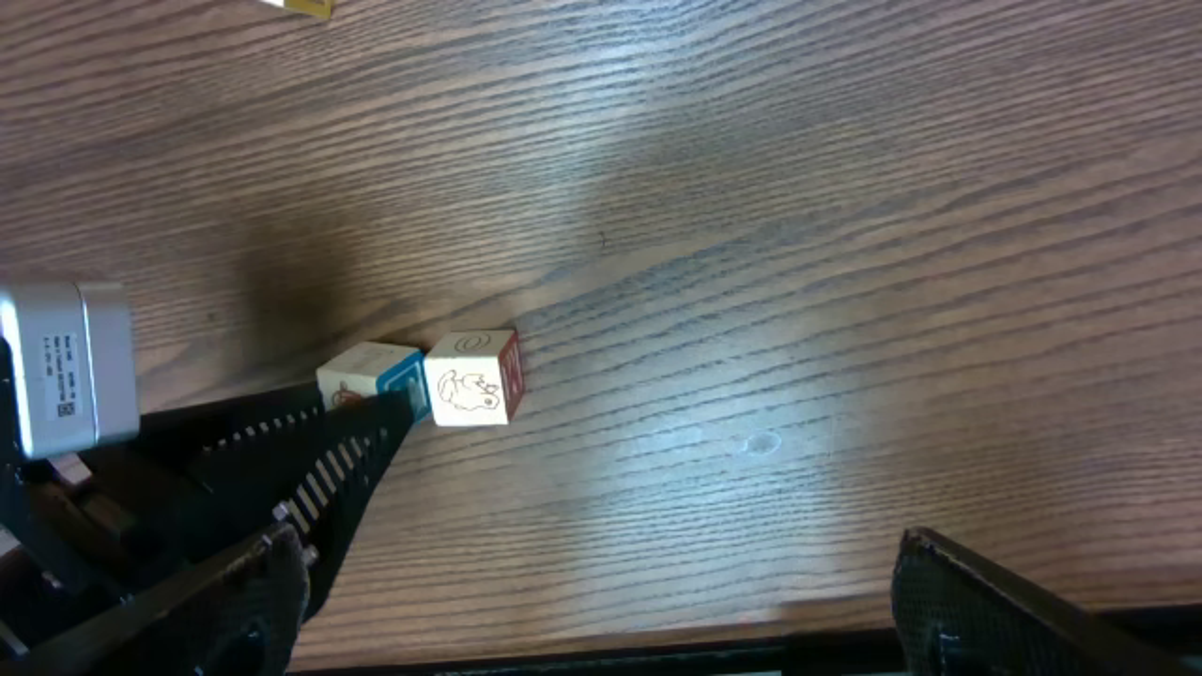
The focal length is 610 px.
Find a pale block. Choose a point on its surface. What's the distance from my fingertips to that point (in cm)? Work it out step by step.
Where the fingertips would meet: at (594, 559), depth ≈ 9.5 cm
Pale block: at (474, 359), depth ≈ 23.2 cm
Ahead = object depth - fingertip depth = 23.2 - 9.5 = 13.7 cm
Right of the fingertips ≈ -4.6 cm
Down from the fingertips ≈ -2.6 cm
Straight-line distance = √(ahead² + right² + down²) = √(13.7² + (-4.6)² + (-2.6)²) = 14.7 cm
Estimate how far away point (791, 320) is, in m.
0.24
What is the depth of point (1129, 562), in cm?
26.1
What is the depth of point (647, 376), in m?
0.26
